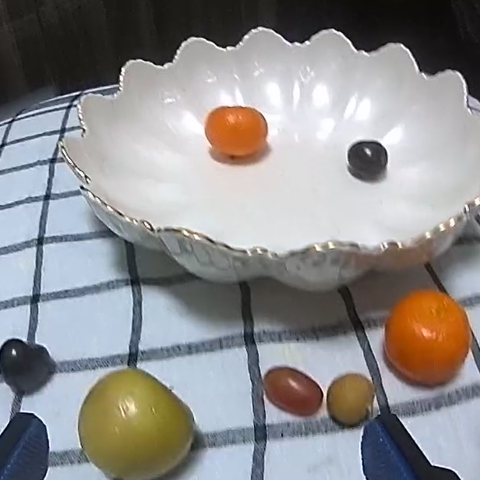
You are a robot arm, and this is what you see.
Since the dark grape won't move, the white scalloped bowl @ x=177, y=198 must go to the right in the image to meet it.
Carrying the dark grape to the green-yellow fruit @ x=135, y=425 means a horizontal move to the left in the frame.
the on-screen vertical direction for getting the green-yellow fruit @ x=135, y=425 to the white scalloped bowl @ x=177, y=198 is up
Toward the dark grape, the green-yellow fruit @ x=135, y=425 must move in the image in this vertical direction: up.
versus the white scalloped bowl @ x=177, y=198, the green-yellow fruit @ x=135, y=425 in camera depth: closer
